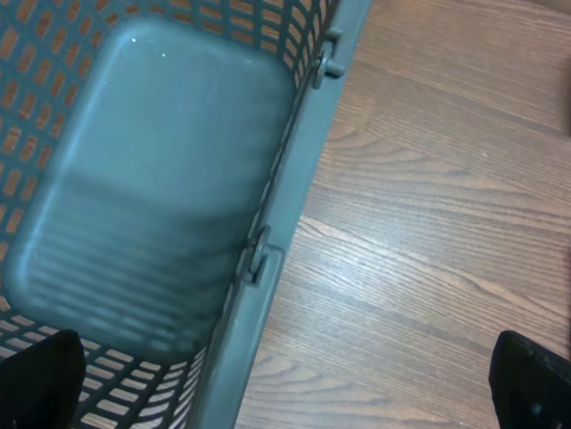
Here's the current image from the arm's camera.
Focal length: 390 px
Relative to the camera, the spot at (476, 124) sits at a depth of 48.0 cm.
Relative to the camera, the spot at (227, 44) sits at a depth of 44.2 cm.
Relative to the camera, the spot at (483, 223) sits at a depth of 46.3 cm.
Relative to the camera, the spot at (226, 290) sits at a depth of 41.4 cm.
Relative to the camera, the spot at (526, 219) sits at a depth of 46.6 cm.
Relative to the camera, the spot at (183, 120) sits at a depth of 43.6 cm.
